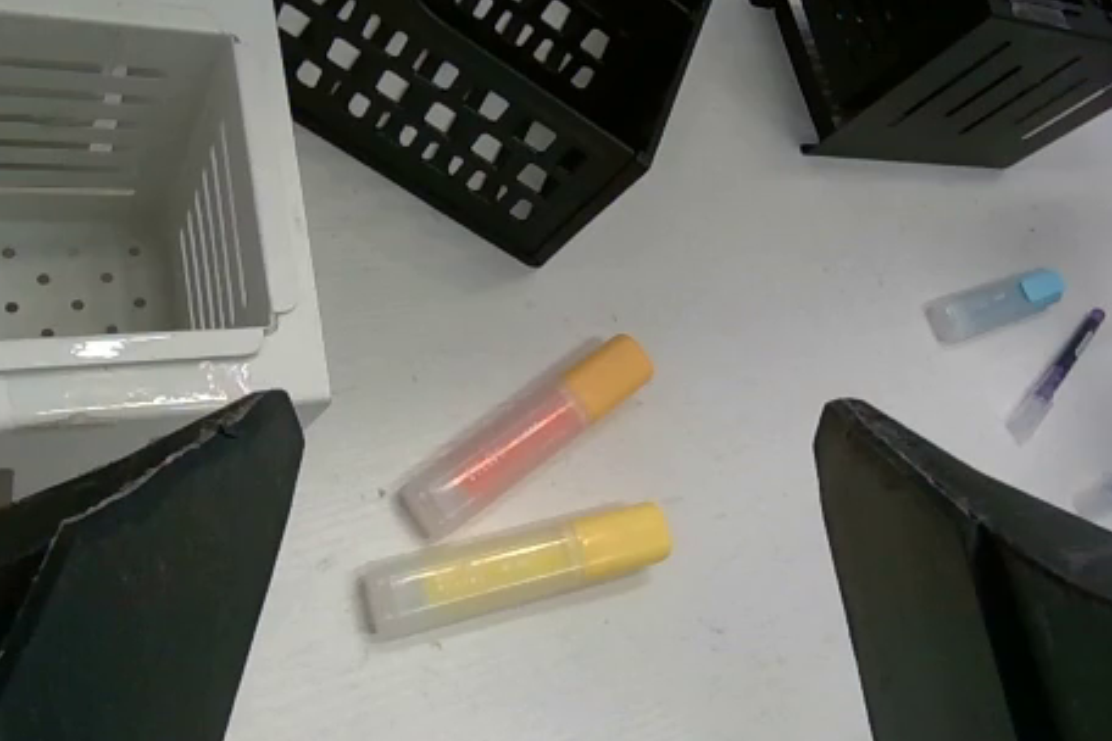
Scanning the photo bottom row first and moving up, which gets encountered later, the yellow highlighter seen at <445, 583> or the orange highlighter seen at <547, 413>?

The orange highlighter

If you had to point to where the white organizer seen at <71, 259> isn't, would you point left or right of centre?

Right

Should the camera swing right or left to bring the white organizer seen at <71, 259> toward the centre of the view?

Left

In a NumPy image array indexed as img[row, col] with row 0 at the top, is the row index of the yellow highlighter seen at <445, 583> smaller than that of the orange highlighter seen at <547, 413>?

No

